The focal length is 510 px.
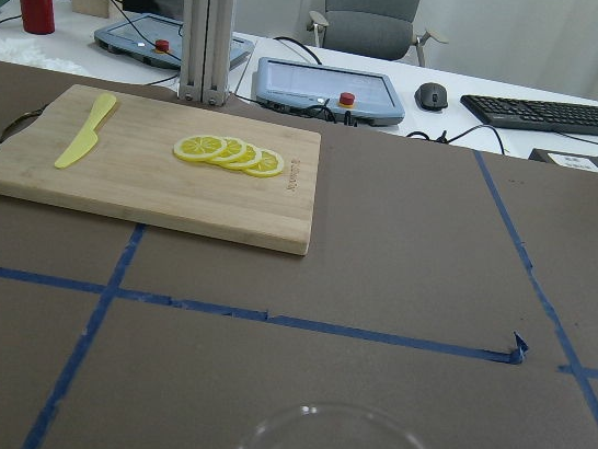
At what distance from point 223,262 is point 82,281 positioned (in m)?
0.121

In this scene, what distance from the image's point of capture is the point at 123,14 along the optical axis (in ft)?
4.147

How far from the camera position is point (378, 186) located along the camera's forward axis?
24.40 inches

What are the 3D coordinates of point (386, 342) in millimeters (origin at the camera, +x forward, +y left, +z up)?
(419, -72, -97)

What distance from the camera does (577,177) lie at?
2.437ft

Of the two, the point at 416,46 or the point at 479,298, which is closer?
the point at 479,298

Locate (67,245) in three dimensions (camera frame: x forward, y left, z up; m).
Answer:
(0.439, 0.204, -0.019)

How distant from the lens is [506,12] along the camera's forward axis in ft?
8.044

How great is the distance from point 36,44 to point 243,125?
0.668m

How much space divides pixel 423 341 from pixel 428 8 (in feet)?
7.787

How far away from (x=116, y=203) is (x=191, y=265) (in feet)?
0.319

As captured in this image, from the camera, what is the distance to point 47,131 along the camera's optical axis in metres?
0.549

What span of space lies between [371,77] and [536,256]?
2.296 ft

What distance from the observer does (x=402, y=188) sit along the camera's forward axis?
2.060ft

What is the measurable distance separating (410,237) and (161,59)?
0.716m

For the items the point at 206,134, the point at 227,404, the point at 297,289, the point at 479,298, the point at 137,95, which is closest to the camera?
the point at 227,404

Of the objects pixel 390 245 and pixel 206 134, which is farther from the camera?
pixel 206 134

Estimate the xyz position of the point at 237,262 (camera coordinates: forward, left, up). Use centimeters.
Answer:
(46.3, 5.7, -3.5)

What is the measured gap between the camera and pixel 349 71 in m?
1.149

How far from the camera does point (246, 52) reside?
1.152m

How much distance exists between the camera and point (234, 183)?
1.758 feet

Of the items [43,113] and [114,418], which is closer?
[114,418]

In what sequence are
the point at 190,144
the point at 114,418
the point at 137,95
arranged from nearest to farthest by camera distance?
the point at 114,418, the point at 190,144, the point at 137,95
